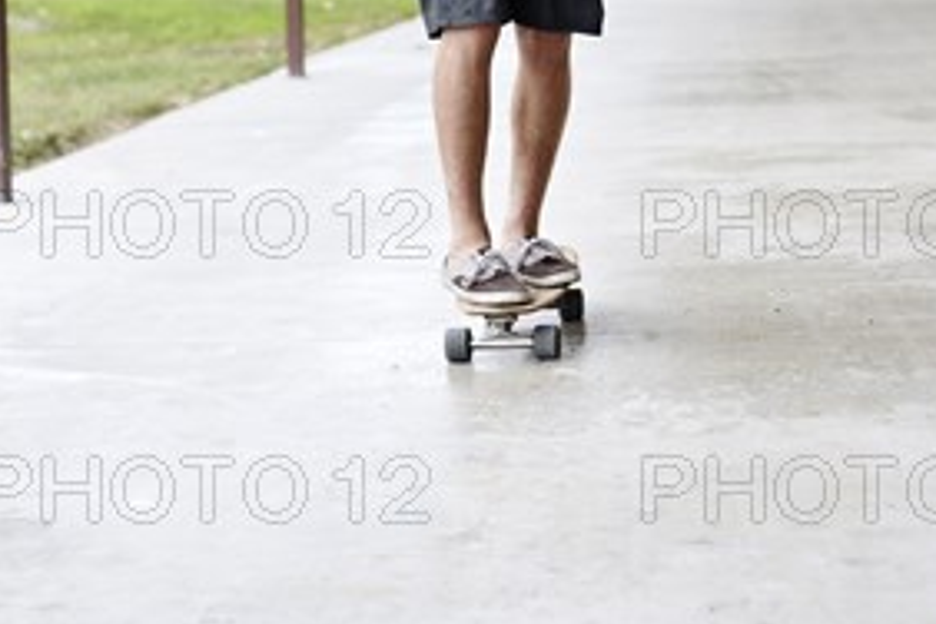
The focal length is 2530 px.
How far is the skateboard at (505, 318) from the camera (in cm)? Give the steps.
Endpoints: (443, 337), (584, 319)
Physical size ≈ 24.4 cm
Size in pixels = sqrt((584 - 443)^2 + (337 - 319)^2) = 142 px
Distance from the camera = focal length * physical size / size in pixels = 2530 * 24.4 / 142 = 434.7 cm
